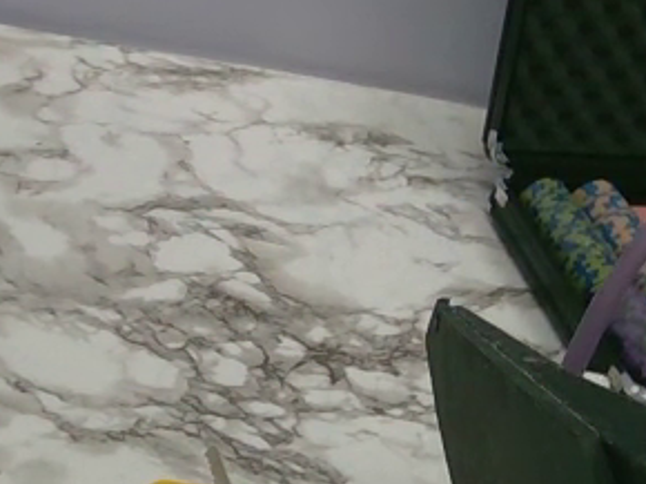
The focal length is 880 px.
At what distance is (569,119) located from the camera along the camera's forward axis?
2.281 feet

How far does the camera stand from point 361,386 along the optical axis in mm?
530

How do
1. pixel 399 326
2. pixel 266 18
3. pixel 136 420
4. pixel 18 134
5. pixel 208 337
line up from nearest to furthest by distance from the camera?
1. pixel 136 420
2. pixel 208 337
3. pixel 399 326
4. pixel 18 134
5. pixel 266 18

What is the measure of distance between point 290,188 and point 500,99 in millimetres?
170

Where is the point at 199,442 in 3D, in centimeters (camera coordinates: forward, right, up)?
(47.1, -6.8, -10.8)

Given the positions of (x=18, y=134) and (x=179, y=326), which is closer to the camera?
(x=179, y=326)

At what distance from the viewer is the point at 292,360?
0.532 meters

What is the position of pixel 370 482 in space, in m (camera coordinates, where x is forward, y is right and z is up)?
(0.481, 0.025, -0.130)

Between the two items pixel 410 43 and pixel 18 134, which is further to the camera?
pixel 410 43

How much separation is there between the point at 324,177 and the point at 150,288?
0.189 m

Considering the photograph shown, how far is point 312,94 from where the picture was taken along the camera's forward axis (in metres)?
0.763

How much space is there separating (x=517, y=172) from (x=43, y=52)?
0.398 m

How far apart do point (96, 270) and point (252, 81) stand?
277mm

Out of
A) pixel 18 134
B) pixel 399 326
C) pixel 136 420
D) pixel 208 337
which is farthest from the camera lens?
pixel 18 134

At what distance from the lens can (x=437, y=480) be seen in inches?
19.47

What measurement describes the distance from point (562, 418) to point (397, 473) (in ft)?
1.334

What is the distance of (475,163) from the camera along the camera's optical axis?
741mm

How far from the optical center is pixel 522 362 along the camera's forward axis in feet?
0.393

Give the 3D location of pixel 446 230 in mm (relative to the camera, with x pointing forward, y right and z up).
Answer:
(666, 90, 9)

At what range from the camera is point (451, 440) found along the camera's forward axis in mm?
143

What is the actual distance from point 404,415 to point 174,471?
143 millimetres

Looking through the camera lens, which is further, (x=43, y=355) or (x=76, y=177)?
(x=76, y=177)

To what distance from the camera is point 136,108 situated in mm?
686
